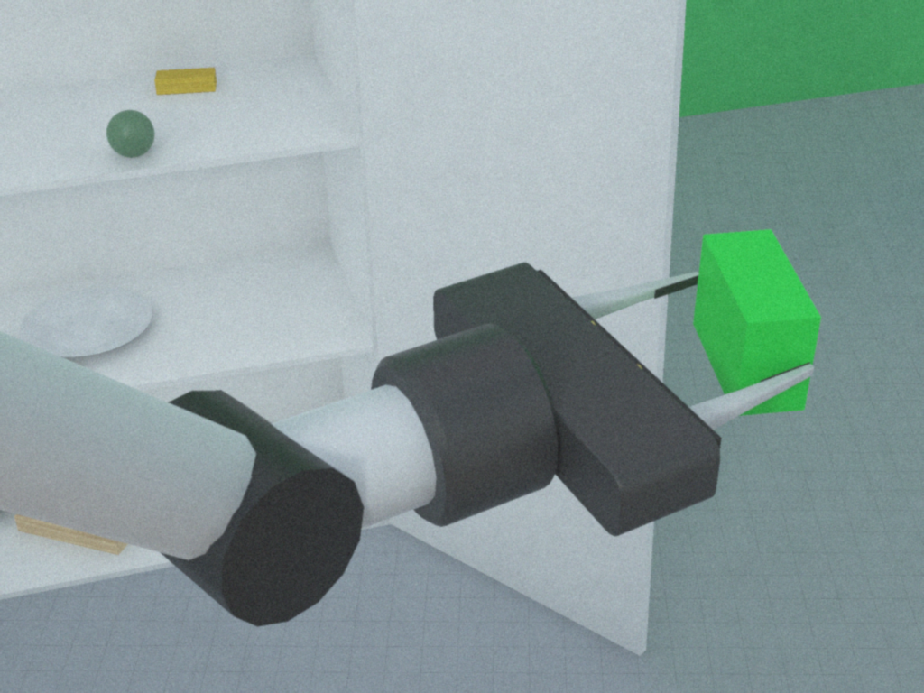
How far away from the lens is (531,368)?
1.799ft

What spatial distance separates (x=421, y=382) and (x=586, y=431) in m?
0.065

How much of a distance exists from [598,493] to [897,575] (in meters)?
1.551

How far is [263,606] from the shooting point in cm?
51.3

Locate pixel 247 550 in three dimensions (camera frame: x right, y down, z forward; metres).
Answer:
(-0.074, 0.071, 0.496)

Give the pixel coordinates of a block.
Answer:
(754, 316)

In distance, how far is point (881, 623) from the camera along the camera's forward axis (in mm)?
1890

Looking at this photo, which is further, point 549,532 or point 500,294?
point 549,532

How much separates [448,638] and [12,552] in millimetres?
646

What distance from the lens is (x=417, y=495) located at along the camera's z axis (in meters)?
0.544

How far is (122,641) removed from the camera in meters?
1.898

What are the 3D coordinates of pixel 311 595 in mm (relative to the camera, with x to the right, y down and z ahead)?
(-55, 92, 529)

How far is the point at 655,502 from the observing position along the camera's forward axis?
1.753 ft

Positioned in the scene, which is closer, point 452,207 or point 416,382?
point 416,382

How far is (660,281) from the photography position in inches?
25.39

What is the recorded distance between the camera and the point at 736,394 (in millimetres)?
579

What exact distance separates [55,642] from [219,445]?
1528 millimetres

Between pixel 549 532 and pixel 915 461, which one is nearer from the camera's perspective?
pixel 549 532
